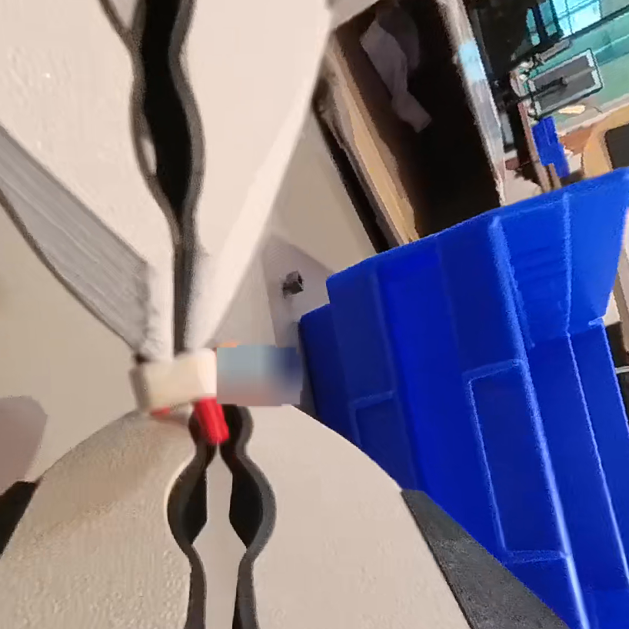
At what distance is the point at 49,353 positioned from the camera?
0.171m

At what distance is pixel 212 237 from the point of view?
0.096 meters

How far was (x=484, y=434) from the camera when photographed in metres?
0.260

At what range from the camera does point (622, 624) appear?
360 mm

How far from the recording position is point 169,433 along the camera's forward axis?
0.103 metres

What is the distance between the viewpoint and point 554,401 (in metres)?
0.517
